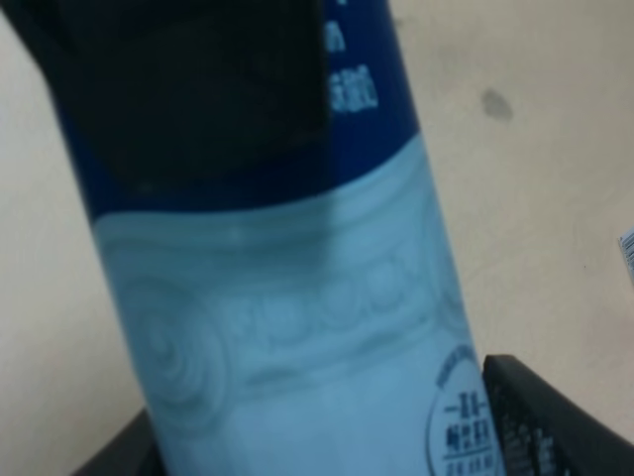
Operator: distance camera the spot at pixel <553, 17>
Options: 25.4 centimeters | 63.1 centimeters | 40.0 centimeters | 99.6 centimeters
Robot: 40.0 centimeters
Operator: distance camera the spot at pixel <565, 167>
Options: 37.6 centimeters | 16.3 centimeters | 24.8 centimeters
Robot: 37.6 centimeters
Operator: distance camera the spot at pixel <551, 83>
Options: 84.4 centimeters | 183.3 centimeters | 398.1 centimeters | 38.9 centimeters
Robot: 38.9 centimeters
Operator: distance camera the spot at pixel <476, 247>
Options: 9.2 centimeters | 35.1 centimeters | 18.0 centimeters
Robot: 35.1 centimeters
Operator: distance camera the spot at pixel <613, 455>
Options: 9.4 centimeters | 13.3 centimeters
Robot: 9.4 centimeters
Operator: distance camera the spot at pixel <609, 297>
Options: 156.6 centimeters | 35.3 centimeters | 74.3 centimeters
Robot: 35.3 centimeters
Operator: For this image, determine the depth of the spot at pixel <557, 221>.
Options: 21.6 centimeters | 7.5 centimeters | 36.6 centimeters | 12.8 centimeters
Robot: 36.6 centimeters
